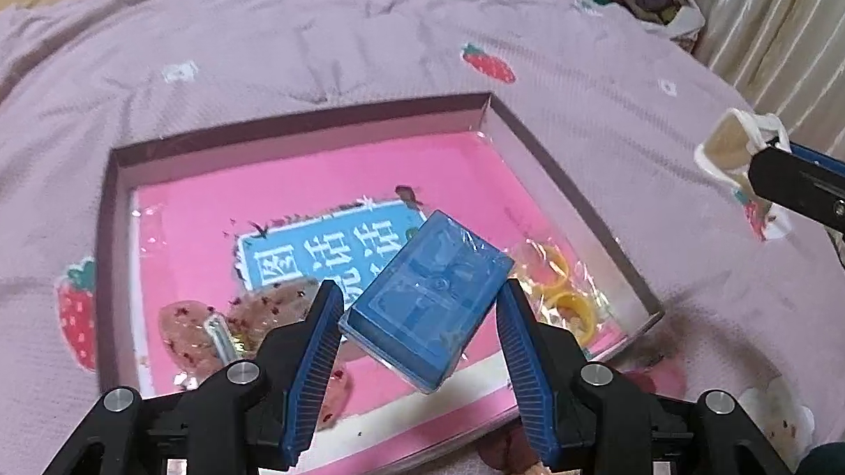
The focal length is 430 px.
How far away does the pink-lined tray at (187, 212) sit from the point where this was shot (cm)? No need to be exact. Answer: 26
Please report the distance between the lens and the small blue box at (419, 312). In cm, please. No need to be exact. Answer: 10
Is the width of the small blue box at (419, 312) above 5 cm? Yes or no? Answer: no
